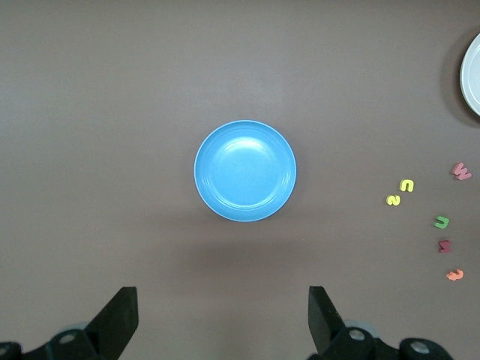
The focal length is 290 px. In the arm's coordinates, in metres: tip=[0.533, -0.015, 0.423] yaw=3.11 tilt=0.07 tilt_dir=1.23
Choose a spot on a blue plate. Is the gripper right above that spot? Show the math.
Blue plate: at (245, 166)
Spot straight below the gripper: (242, 181)
Offset right in the image ≈ 0.007 m
Offset up in the image ≈ 0.028 m
Image right, in the arm's axes = (cos(yaw), sin(yaw)) = (cos(3.11), sin(3.11)) = (-1.000, 0.032)
Image up, in the arm's axes = (-sin(yaw), cos(yaw)) = (-0.032, -1.000)
Move = offset right · image right + offset up · image up = 0.007 · (-1.000, 0.032) + 0.028 · (-0.032, -1.000) = (-0.008, -0.028) m
Goal = tip + move = (0.533, -0.015) + (-0.008, -0.028) = (0.525, -0.043) m
Length of the move = √((-0.008)² + (-0.028)²) = 0.029 m
Lined up (within 0.02 m)? 0.029 ≥ 0.02, so no
